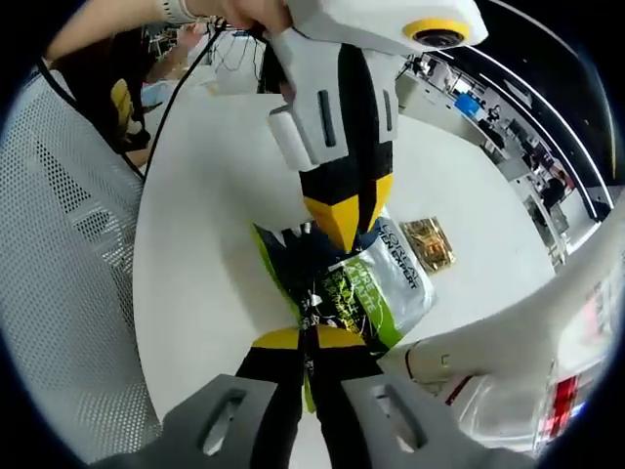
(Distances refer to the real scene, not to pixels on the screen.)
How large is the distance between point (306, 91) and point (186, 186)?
14.8 cm

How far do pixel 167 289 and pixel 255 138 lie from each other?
19.2 centimetres

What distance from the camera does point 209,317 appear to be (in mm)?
115

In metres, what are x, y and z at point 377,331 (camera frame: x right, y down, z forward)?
(0.049, 0.070, 0.132)

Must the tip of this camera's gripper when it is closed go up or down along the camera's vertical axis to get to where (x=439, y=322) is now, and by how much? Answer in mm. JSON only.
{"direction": "down", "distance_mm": 25}

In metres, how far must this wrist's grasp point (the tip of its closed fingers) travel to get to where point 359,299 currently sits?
0.031

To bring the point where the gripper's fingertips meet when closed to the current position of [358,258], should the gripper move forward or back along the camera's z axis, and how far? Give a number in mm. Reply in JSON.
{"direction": "forward", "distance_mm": 34}

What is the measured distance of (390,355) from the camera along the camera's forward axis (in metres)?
0.117

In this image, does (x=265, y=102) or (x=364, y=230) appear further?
(x=265, y=102)

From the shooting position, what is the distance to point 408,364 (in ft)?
0.301

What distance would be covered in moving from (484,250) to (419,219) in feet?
0.471

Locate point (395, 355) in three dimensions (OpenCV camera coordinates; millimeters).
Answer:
(56, 78, 110)

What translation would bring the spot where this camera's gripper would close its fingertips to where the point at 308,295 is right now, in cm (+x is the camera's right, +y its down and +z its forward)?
(-1.2, -1.4, 0.9)

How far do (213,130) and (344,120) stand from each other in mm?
194

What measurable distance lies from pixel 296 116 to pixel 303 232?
10.0cm

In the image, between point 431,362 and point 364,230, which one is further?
point 364,230

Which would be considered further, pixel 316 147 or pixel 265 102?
pixel 265 102

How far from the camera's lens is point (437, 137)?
0.440 m

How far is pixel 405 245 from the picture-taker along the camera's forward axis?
0.186 m

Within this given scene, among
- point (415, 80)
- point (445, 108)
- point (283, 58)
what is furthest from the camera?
point (415, 80)

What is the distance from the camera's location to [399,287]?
0.521 feet

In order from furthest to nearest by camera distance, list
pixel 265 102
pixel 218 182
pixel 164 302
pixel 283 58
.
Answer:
pixel 265 102 > pixel 218 182 > pixel 164 302 > pixel 283 58

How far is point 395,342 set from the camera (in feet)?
0.430

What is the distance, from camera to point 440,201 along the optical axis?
0.829 feet

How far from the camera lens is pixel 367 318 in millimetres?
136

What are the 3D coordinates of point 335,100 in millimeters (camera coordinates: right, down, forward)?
(12, -62, 79)

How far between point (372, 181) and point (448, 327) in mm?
154
